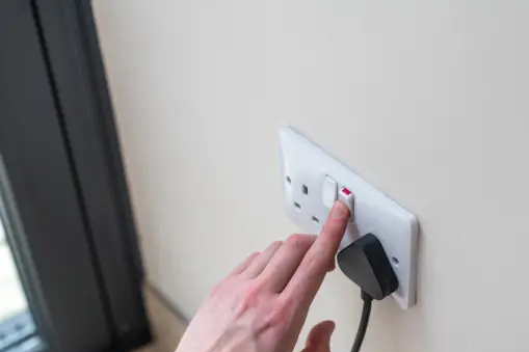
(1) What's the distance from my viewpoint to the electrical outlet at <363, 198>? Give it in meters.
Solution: 0.87 meters
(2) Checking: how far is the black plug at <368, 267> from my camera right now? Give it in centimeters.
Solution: 88 centimeters
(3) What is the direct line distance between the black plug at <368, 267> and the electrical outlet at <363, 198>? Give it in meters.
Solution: 0.05 meters
